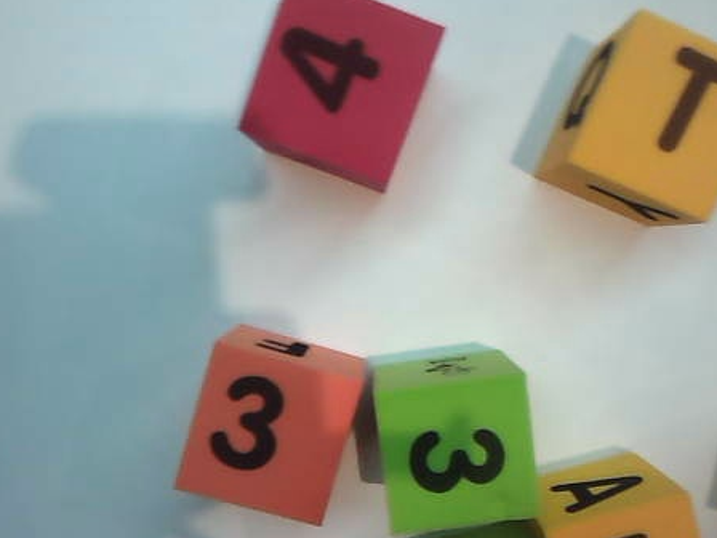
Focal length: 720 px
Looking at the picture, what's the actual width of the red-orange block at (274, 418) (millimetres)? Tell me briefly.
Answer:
Looks like 49 mm.
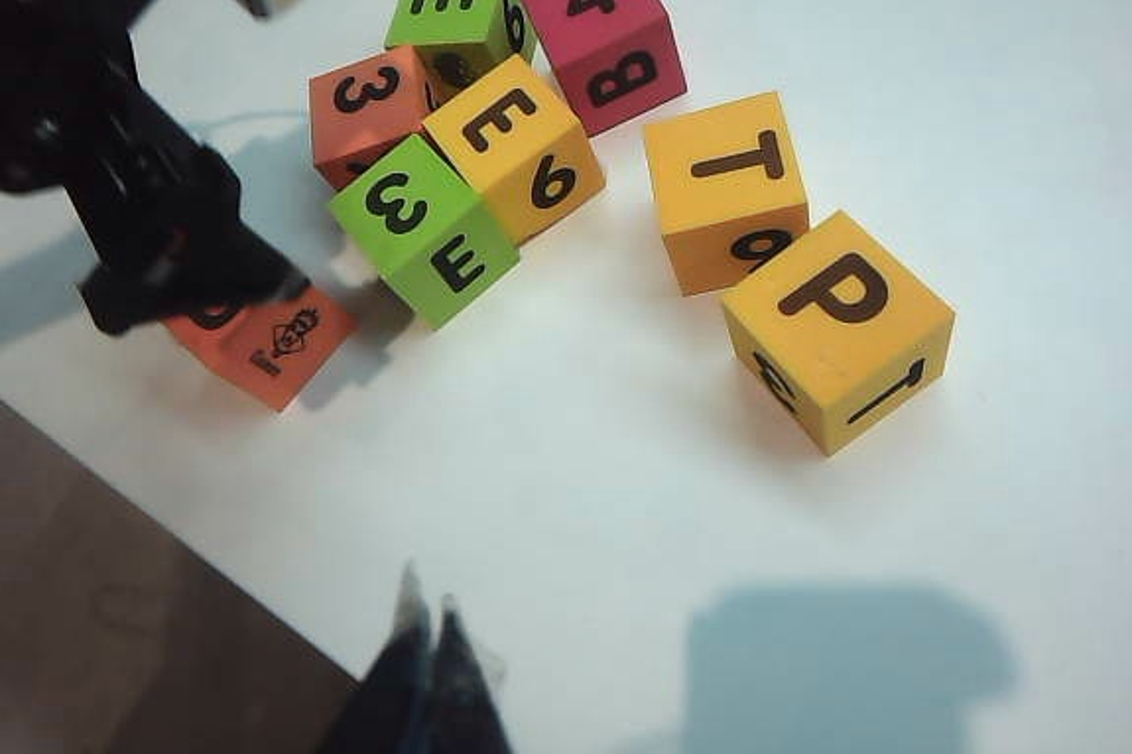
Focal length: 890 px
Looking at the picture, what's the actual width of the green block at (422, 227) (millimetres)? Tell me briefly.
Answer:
Looks like 48 mm.
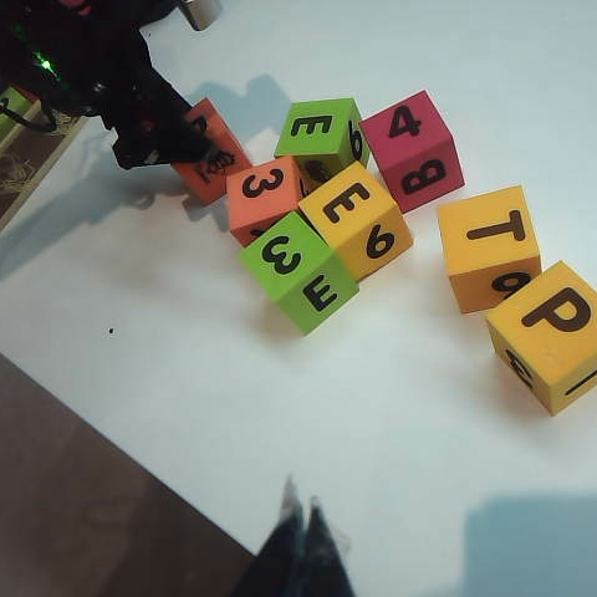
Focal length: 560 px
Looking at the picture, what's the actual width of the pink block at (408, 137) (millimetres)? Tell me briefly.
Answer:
Looks like 50 mm.
